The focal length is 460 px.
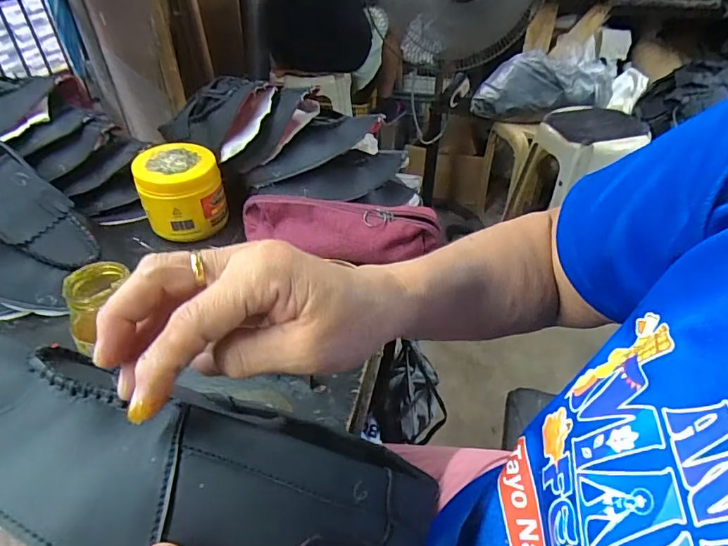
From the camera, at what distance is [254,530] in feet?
0.64

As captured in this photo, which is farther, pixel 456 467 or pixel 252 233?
pixel 252 233

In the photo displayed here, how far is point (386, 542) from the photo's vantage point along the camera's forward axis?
22.2 centimetres

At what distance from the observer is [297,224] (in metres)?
0.54

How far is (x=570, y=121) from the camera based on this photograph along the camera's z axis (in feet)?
4.14

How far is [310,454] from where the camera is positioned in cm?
21.3

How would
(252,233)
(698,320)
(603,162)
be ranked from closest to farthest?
(698,320) < (252,233) < (603,162)

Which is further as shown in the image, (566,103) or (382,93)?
(382,93)

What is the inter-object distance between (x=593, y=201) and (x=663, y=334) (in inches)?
4.72

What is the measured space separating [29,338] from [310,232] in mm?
312

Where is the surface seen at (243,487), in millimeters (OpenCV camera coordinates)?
(-52, 93, 199)

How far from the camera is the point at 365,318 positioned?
22.3 centimetres

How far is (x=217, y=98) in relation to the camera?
0.61 metres

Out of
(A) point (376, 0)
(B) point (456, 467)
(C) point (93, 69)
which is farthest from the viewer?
(C) point (93, 69)

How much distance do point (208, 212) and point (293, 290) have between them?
39.5cm

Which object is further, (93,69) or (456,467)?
(93,69)

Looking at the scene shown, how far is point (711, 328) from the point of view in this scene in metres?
0.19

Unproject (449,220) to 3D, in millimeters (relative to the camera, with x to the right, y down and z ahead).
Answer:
(336, -206, 1811)

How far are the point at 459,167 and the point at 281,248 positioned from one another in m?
1.70

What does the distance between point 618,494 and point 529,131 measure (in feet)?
4.88

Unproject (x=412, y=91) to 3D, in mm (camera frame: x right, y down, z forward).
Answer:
(229, -848, 2160)

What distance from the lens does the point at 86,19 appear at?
1.97 meters

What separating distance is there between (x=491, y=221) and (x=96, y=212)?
168.8cm
